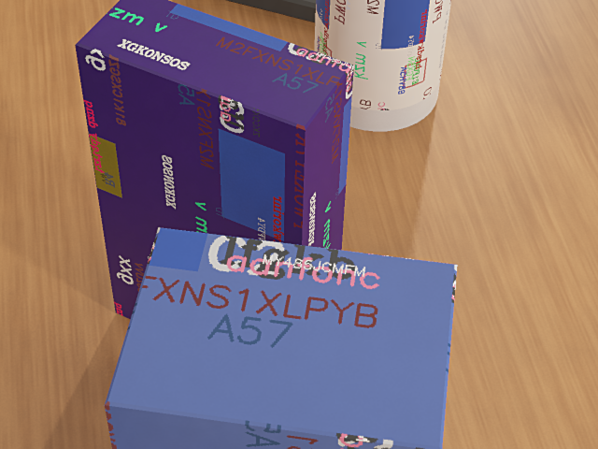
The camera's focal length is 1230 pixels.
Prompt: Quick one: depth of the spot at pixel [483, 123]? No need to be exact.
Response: 65 cm.

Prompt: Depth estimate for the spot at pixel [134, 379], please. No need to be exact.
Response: 33 cm.

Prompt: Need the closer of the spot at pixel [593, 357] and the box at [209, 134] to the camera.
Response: The box at [209, 134].

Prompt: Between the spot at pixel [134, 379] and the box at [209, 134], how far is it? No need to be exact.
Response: 13 cm.

